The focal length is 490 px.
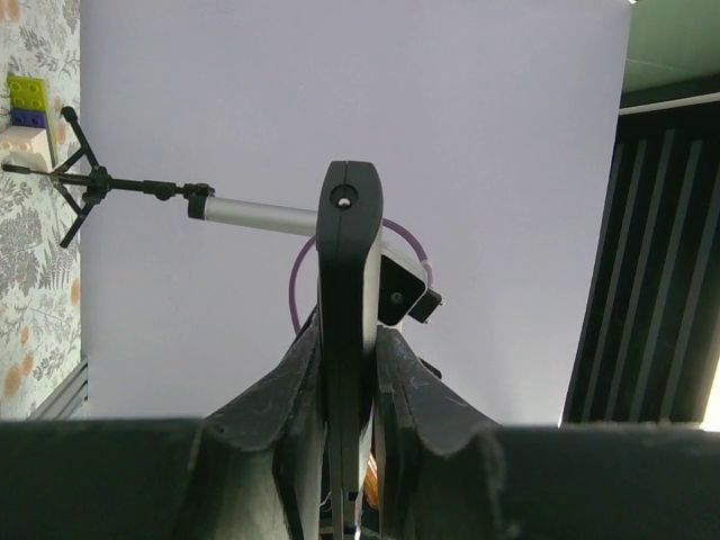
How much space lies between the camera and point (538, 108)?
0.890m

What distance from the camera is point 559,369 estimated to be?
101.2 cm

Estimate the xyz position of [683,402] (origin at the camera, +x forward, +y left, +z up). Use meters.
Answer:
(2.317, -1.575, -0.644)

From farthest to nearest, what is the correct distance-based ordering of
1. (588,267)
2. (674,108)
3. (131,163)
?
(674,108) → (588,267) → (131,163)

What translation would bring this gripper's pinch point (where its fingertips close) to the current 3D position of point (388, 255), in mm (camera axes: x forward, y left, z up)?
(161, -20, 29)

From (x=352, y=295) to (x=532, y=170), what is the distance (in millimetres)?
896

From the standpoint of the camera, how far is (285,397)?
86 millimetres

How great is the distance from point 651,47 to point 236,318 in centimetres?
166.0

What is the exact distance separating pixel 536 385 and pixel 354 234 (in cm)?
101.5

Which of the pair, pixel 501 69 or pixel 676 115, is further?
pixel 676 115

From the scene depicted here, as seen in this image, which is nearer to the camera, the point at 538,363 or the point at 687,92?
the point at 538,363

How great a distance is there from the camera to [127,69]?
0.747 m

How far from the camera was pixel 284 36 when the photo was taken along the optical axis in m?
0.785

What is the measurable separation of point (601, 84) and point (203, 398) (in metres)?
0.940

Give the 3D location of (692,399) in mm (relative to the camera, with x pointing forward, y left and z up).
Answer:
(2284, -1596, -624)

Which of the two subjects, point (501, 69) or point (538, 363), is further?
point (538, 363)

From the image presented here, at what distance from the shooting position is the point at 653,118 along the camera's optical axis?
2337 mm

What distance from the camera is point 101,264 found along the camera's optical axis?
792 mm

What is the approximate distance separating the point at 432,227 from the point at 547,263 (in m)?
0.254

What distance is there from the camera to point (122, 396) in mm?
841

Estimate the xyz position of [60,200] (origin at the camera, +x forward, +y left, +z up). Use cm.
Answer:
(66.3, 41.3, 9.5)

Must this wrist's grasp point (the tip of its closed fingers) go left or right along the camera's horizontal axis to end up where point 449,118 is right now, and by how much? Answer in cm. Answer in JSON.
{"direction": "right", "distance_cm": 16.1}

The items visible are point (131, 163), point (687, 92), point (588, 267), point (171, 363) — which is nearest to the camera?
point (131, 163)

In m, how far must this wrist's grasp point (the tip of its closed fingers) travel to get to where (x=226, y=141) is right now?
0.722

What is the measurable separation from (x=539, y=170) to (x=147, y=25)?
71.2 cm

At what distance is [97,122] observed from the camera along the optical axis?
0.751 meters

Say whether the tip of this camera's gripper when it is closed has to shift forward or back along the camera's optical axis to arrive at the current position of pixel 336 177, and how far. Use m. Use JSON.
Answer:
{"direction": "back", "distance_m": 0.044}
